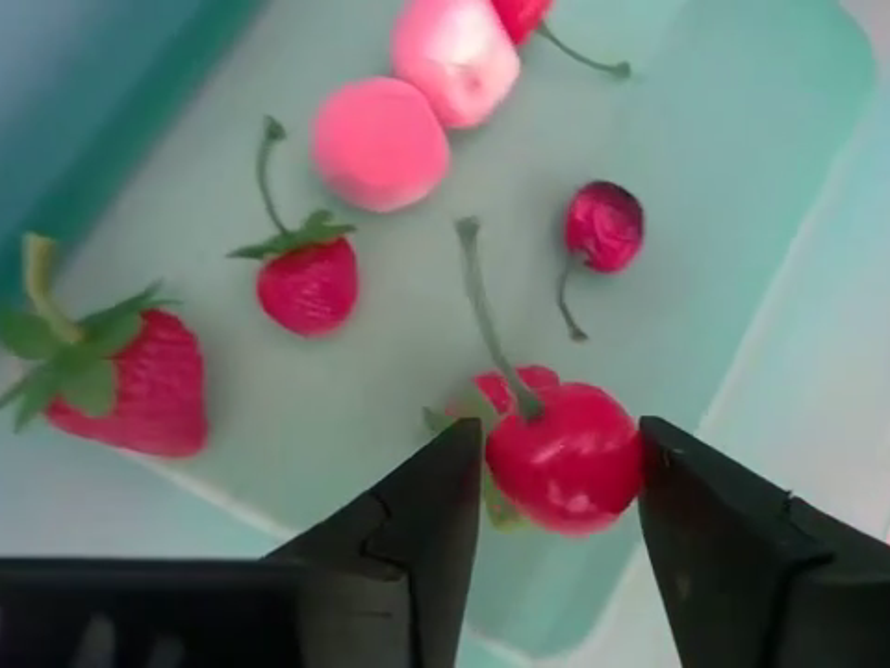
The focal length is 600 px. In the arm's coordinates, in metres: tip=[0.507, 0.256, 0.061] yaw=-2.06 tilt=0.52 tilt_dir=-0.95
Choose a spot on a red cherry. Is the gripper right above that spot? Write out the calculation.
Red cherry: pixel (566, 451)
Where the gripper would land: (561, 446)
Offset right in the picture ≈ -0.004 m
Offset up in the picture ≈ 0.000 m
Picture right, in the arm's axes = (cos(yaw), sin(yaw)) = (cos(-2.06), sin(-2.06)) = (-0.470, -0.883)
Picture up, in the arm's axes = (-sin(yaw), cos(yaw)) = (0.883, -0.470)
Move = offset right * picture right + offset up * picture up = -0.004 * (-0.470, -0.883) + 0.000 * (0.883, -0.470) = (0.002, 0.004) m
Target = tip + move = (0.507, 0.256) + (0.002, 0.004) = (0.509, 0.260) m
Distance to move = sqrt(0.002^2 + 0.004^2) = 0.004 m
Lined up (within 0.02 m)? 0.004 < 0.02, so yes
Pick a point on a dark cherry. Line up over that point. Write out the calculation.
Dark cherry: pixel (603, 225)
Where the gripper would land: (561, 446)
Offset right in the picture ≈ 0.027 m
Offset up in the picture ≈ 0.056 m
Picture right, in the arm's axes = (cos(yaw), sin(yaw)) = (cos(-2.06), sin(-2.06)) = (-0.470, -0.883)
Picture up, in the arm's axes = (-sin(yaw), cos(yaw)) = (0.883, -0.470)
Move = offset right * picture right + offset up * picture up = 0.027 * (-0.470, -0.883) + 0.056 * (0.883, -0.470) = (0.037, -0.050) m
Target = tip + move = (0.507, 0.256) + (0.037, -0.050) = (0.544, 0.206) m
Distance to move = sqrt(0.037^2 + (-0.050)^2) = 0.062 m
Lined up to begin with (within 0.02 m)? 0.062 >= 0.02, so no
